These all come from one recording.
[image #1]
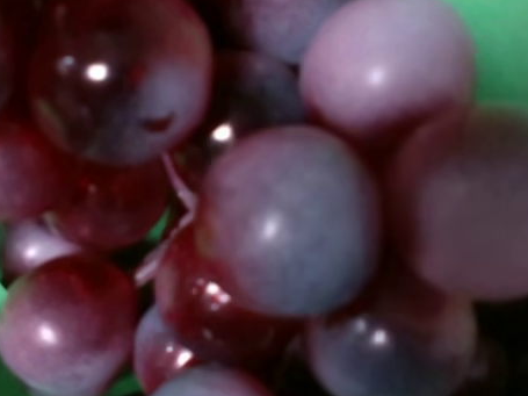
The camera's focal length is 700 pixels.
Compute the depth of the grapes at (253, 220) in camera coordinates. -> 67mm
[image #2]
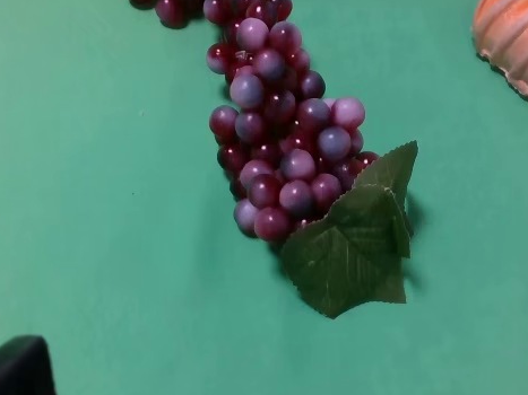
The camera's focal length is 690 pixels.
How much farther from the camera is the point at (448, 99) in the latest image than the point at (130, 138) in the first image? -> 385mm
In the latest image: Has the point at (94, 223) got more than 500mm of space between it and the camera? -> no
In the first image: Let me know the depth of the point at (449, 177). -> 69mm
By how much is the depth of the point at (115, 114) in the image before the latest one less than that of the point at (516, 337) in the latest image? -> 304mm
